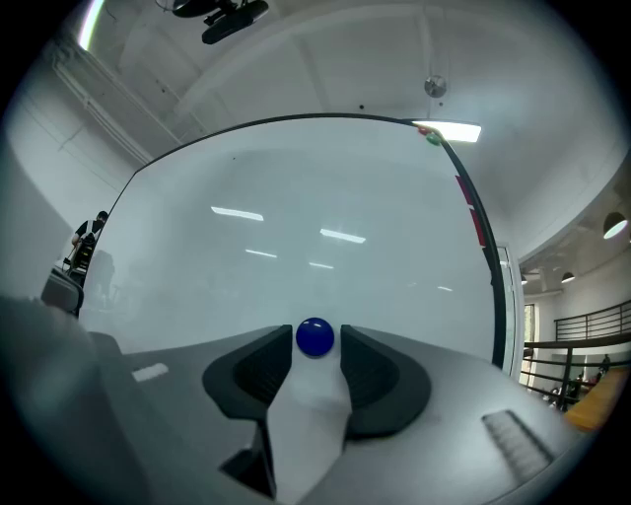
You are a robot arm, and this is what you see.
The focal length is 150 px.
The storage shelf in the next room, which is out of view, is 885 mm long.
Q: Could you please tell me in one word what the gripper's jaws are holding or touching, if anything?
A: Ball
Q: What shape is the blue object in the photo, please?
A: The blue object is round.
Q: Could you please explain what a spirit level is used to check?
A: A spirit level is used to check whether a surface is perfectly horizontal or vertical.
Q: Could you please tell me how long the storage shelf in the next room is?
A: The storage shelf in the next room is 885 mm long.
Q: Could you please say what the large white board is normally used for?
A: Writing and drawing with markers
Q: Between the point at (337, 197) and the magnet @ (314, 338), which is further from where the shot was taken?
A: point at (337, 197)
